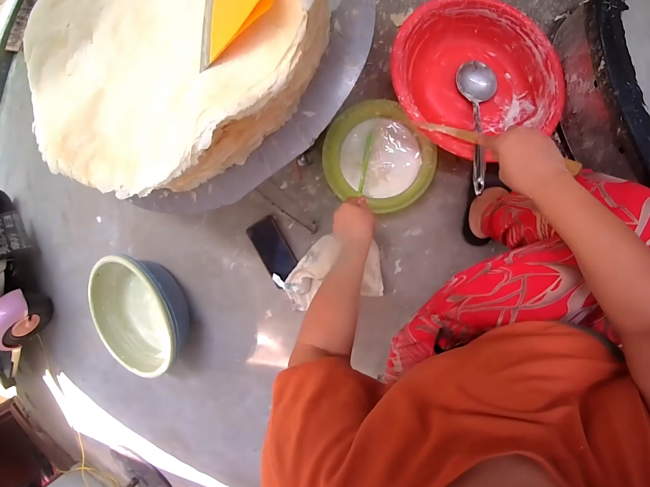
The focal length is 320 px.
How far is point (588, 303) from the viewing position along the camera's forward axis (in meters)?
0.28

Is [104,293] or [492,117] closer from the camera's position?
[492,117]

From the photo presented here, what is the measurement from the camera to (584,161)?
506mm

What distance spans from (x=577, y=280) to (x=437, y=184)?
43.1cm

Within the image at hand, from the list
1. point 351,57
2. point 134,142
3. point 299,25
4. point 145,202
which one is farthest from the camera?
point 145,202

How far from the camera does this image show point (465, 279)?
41.4 centimetres

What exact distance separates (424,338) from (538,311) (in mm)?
153

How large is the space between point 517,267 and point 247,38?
0.42 meters

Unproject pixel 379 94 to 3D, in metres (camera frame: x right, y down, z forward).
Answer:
(0.118, -0.337, 0.665)

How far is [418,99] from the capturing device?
2.025 ft

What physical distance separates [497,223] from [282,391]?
1.502ft

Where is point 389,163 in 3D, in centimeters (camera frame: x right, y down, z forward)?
(13.5, -16.8, 65.1)

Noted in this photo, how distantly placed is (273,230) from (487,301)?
1.684ft

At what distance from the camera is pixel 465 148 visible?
1.721 feet

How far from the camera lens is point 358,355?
0.76m

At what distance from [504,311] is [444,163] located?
0.41 meters

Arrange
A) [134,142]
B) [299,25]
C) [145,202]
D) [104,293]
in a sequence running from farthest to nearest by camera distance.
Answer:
[104,293], [145,202], [134,142], [299,25]

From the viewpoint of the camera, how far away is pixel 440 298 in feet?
1.42

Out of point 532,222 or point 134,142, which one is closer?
point 134,142

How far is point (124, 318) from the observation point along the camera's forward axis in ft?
2.72

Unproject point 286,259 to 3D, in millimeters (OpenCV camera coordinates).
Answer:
(-88, 38, 736)

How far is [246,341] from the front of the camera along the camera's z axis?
816 millimetres

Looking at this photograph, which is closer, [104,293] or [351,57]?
[351,57]
